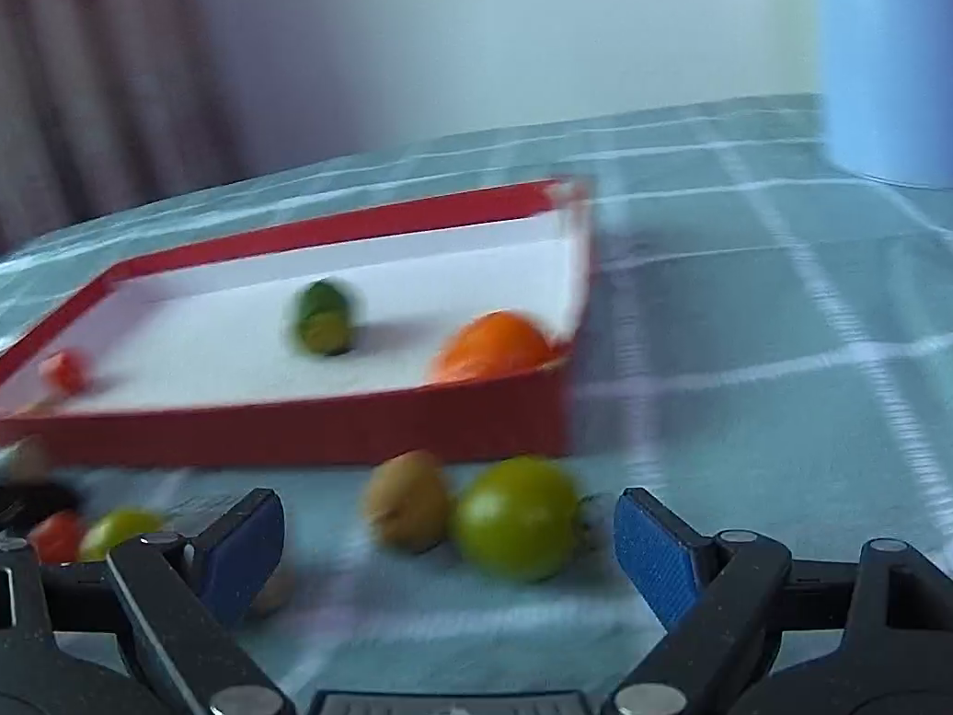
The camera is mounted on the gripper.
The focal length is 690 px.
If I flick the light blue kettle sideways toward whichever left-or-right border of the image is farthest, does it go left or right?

left

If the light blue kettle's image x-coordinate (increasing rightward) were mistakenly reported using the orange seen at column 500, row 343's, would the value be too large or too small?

too small

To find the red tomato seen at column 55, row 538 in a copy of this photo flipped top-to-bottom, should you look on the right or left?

left

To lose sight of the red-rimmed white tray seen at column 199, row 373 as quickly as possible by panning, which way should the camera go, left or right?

right

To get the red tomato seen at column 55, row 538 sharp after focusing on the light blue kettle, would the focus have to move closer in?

yes

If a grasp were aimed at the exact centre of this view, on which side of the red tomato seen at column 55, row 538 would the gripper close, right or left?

right

